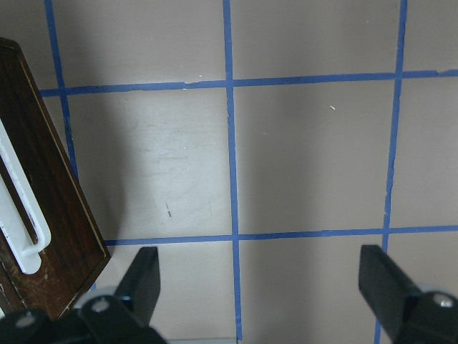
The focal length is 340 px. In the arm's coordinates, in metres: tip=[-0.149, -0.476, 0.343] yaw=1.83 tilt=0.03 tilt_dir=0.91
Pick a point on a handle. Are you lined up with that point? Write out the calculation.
Handle: at (24, 250)
Going straight down, the gripper lands at: (243, 143)
Error right in the image ≈ -0.232 m
Error up in the image ≈ -0.082 m
Image right, in the arm's axes = (cos(yaw), sin(yaw)) = (cos(1.83), sin(1.83)) = (-0.256, 0.967)
Image up, in the arm's axes = (-sin(yaw), cos(yaw)) = (-0.967, -0.256)
Move = error right × image right + error up × image up = -0.232 × (-0.256, 0.967) + (-0.082) × (-0.967, -0.256) = (0.139, -0.203) m
Goal = tip + move = (-0.149, -0.476) + (0.139, -0.203) = (-0.010, -0.679) m
Length of the move = √(0.139² + (-0.203)²) = 0.246 m
Lined up (within 0.02 m)? 0.246 ≥ 0.02, so no
